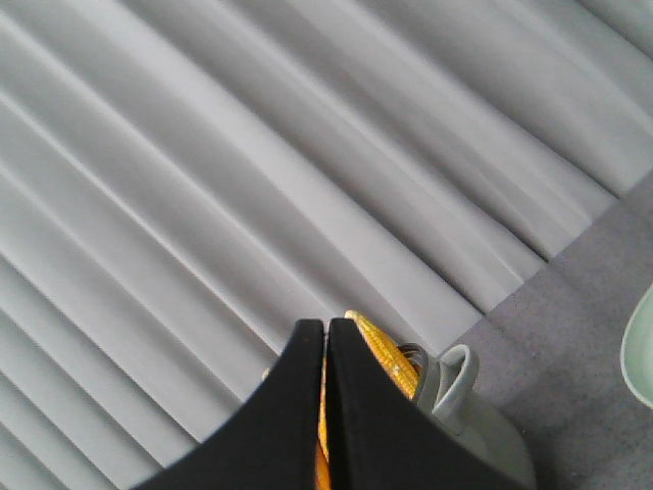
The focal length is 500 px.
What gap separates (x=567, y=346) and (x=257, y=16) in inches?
23.65

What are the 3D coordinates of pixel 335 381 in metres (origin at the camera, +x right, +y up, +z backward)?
(0.001, -0.028, -0.093)

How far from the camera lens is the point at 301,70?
754 mm

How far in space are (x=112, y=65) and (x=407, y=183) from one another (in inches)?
19.66

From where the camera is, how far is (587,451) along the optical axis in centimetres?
38.5

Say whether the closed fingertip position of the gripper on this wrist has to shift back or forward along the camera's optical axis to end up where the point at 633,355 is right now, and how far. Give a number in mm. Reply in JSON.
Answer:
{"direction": "forward", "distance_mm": 264}

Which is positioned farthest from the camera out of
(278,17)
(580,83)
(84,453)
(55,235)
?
(84,453)

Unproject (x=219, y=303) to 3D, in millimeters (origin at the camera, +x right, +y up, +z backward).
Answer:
(-193, -131, -913)

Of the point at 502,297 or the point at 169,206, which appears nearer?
the point at 502,297

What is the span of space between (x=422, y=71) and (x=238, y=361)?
597 millimetres

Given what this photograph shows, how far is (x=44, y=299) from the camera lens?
957 millimetres

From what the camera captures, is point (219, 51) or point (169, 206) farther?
point (169, 206)

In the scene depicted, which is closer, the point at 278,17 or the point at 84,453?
the point at 278,17

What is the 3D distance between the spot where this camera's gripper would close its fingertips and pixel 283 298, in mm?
781

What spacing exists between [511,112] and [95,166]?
67.0cm

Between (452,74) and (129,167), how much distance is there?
0.54m

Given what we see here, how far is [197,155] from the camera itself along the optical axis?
2.733 feet

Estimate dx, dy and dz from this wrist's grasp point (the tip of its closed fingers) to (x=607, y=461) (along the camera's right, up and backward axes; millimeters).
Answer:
(198, -133, -242)

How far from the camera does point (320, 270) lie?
2.805 ft

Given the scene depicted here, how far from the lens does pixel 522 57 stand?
2.313 feet

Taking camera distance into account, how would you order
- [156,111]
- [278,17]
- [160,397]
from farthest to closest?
[160,397] > [156,111] > [278,17]

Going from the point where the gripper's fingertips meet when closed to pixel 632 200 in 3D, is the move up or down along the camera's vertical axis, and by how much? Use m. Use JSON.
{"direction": "up", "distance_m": 0.067}

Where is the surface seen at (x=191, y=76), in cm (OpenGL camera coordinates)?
(-20.9, 23.8, -78.3)

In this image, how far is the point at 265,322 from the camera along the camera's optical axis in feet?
2.94

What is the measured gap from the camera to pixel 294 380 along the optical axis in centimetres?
8.8

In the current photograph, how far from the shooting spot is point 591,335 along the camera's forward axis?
49.4 cm

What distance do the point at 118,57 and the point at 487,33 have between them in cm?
55.5
